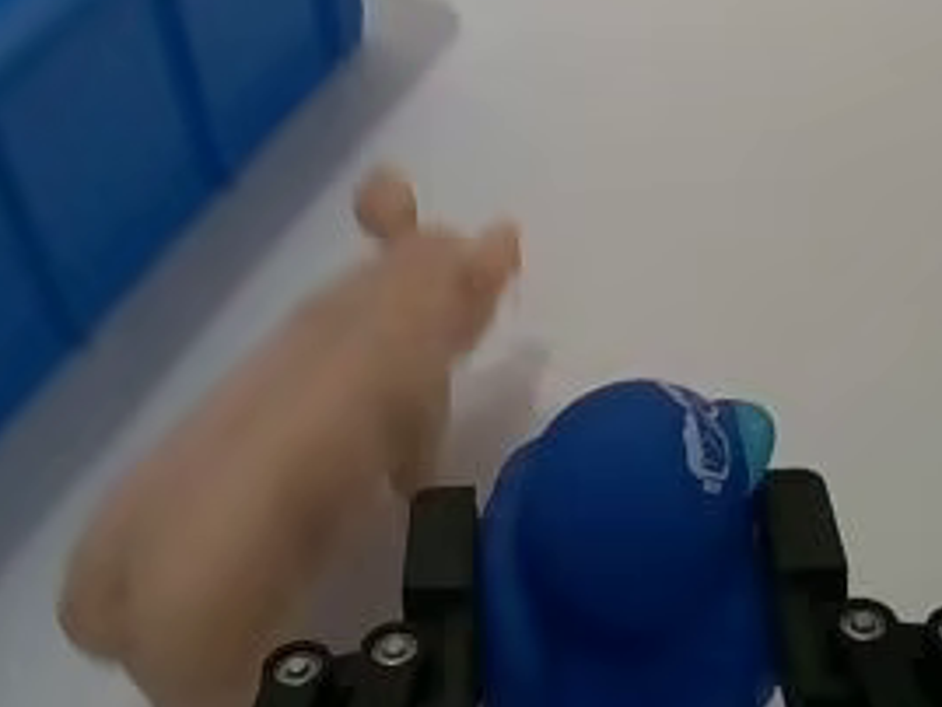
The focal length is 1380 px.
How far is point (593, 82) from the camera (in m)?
0.32
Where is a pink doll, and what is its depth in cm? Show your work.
Location: (295, 470)
Opposite edges: (130, 680), (460, 232)
Size in the image = sqrt((460 - 130)**2 + (680 - 232)**2) = 556 px
Physical size ~ 8.0 cm
Depth = focal length * physical size / size in the image = 1380 * 8.0 / 556 = 19.9 cm
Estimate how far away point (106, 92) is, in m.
0.24
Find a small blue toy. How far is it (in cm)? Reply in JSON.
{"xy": [628, 544], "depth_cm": 15.5}
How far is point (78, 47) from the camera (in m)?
0.23
